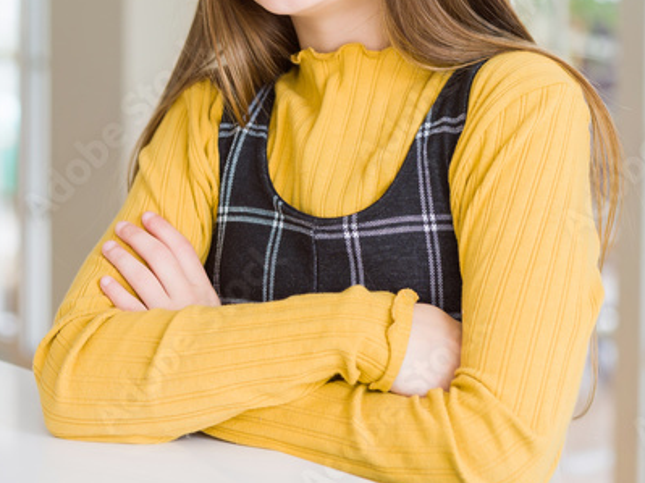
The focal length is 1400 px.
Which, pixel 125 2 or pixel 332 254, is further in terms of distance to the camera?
pixel 125 2

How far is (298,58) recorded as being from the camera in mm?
1275

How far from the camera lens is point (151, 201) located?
4.17 feet

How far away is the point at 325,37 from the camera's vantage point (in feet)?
4.19

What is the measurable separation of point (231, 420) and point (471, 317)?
193 millimetres

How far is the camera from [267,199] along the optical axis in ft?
4.08

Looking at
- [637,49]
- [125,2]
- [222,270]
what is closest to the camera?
[222,270]

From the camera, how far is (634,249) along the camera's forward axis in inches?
96.7

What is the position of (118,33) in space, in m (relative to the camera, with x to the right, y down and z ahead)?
(-0.45, -0.46, 3.07)

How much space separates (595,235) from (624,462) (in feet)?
4.79

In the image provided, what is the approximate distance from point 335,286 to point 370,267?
39 mm

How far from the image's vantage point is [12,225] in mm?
3835

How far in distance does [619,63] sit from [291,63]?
122 centimetres

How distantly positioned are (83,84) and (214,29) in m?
1.92

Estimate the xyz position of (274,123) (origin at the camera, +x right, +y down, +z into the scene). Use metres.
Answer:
(-0.04, -0.11, 1.27)

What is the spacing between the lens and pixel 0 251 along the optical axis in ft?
12.8

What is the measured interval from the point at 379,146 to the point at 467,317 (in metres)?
0.20

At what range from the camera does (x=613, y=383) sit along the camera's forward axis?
268 centimetres

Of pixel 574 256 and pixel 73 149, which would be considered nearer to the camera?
pixel 574 256

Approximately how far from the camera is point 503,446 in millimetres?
1005

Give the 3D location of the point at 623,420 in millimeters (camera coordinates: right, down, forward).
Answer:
(526, 312, 2515)

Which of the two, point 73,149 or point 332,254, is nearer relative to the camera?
point 332,254

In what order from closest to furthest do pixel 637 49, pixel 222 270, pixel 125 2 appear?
pixel 222 270, pixel 637 49, pixel 125 2
